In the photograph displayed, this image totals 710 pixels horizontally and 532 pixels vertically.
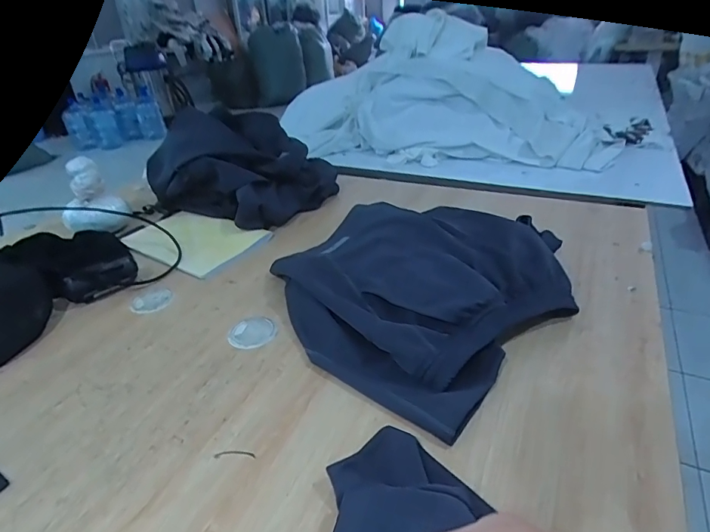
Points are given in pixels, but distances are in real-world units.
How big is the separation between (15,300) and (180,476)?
42.6 centimetres

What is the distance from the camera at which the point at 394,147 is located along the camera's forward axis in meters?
1.21

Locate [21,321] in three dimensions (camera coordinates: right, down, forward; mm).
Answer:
(-478, 80, 630)

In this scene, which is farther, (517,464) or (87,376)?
(87,376)

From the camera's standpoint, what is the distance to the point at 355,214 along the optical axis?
30.02 inches

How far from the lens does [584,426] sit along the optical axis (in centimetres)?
45.3

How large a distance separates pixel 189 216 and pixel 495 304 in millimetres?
671

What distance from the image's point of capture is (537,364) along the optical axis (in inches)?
20.64

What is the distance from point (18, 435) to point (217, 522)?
0.27 meters

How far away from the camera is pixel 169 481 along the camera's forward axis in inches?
16.71

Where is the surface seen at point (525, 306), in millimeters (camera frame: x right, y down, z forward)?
(220, 52, 569)

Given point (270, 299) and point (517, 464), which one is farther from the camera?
point (270, 299)

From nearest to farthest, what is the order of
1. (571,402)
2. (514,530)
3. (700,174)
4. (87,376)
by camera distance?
1. (514,530)
2. (571,402)
3. (87,376)
4. (700,174)

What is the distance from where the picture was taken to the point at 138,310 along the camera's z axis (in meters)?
0.67

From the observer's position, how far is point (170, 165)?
908 mm

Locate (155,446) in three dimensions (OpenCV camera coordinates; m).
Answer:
(-0.210, 0.189, 0.462)

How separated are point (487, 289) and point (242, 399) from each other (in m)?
0.33

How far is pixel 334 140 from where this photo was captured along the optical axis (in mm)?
1284

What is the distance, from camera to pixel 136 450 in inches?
18.04

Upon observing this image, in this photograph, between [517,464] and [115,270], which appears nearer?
[517,464]

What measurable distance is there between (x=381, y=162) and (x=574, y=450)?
2.928 ft

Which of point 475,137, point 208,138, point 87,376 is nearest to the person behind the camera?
point 87,376

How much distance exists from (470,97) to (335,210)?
1.588 feet
